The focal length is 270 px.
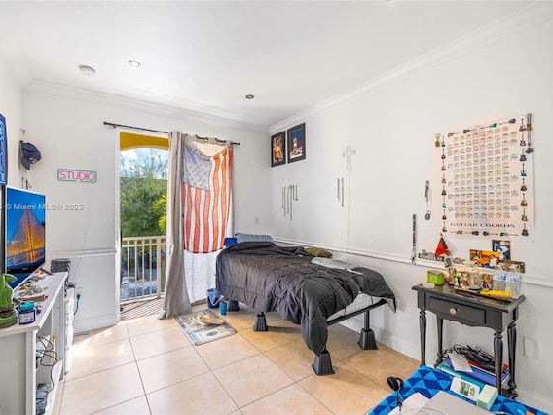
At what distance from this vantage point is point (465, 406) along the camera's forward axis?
3.23ft

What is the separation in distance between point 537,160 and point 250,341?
2.73 meters

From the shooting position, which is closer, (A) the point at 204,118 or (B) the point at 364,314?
(B) the point at 364,314

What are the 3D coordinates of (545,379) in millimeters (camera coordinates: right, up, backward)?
(1736, -1110, -1776)

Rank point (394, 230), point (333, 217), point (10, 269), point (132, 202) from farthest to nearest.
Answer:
point (132, 202)
point (333, 217)
point (394, 230)
point (10, 269)

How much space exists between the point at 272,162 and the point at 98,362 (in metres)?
3.28

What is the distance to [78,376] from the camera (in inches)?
81.9

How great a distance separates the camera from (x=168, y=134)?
339 centimetres

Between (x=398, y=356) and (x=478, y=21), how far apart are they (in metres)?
2.73

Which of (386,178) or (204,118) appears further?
(204,118)

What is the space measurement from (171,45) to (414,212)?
2.50 metres

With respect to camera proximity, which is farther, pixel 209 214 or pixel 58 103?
pixel 209 214

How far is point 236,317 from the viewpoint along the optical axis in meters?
3.28

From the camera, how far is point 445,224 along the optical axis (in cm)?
226

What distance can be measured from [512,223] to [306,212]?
2.16 meters

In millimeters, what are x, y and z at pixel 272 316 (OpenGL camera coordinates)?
(-60, -1344, -3312)

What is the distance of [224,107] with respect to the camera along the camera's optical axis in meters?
3.46

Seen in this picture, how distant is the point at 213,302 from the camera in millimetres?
3553

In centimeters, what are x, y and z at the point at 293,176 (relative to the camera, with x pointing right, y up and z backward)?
(24, 45, -392)

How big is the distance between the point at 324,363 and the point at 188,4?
2.76 metres

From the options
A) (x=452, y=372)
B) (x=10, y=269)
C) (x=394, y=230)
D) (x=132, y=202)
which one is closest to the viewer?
(x=10, y=269)

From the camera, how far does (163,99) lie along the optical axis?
3164 millimetres

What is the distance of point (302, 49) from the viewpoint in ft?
7.25
